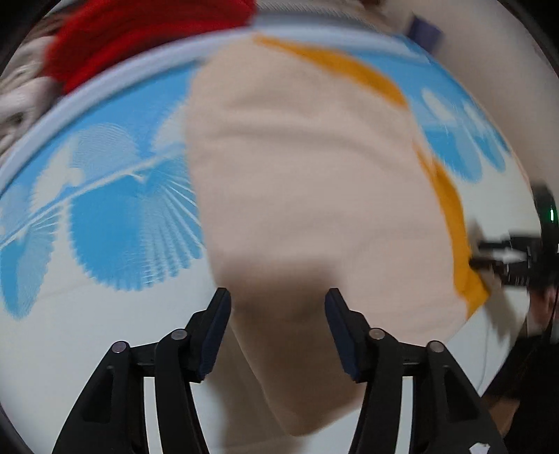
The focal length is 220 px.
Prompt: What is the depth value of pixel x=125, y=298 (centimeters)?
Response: 15.9 cm

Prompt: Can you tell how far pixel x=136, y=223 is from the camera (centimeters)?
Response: 18.4 cm

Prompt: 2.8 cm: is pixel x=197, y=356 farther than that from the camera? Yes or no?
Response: Yes

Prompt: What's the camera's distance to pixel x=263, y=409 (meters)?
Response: 0.146 m

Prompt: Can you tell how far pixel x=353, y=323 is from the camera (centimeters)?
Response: 8.5 cm

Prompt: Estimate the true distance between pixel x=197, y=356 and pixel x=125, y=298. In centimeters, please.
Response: 14.8 cm

